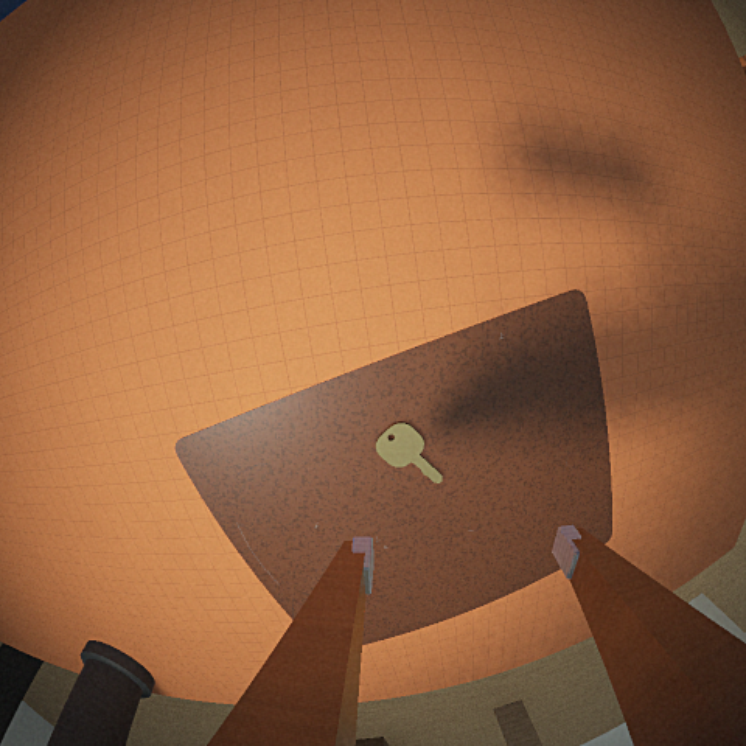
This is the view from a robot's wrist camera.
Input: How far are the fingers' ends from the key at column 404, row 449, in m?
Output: 0.089
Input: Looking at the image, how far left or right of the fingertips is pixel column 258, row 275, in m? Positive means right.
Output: -0.094
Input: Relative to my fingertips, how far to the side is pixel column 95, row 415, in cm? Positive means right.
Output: -21.3
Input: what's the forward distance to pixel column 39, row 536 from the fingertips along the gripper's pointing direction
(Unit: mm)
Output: 47
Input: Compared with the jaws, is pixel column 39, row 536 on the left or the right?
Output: left
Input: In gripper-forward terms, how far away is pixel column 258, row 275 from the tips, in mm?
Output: 79
